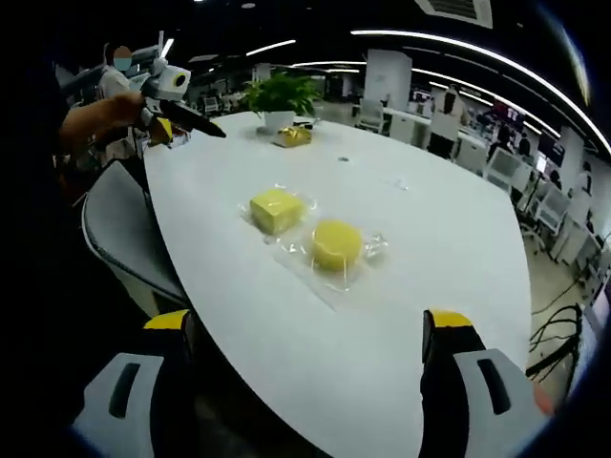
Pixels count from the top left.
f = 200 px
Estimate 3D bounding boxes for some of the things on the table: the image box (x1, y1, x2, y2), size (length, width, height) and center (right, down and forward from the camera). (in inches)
yellow round sponge: [313, 220, 362, 271], [2.9, 2.5, 1.6], [1.9, 1.2, 12.3] in

